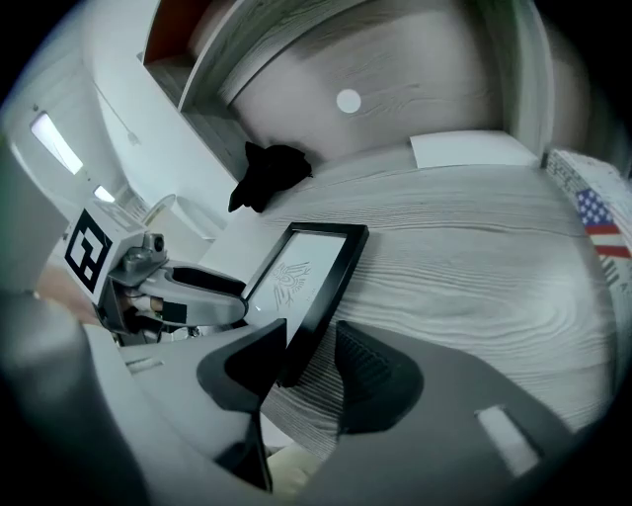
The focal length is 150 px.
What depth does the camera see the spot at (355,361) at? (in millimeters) 72
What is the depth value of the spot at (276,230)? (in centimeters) 24.9
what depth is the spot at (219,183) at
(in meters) 0.678
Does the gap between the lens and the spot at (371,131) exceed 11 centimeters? yes
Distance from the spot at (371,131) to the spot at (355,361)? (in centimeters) 37.5
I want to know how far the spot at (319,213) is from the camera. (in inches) 8.5
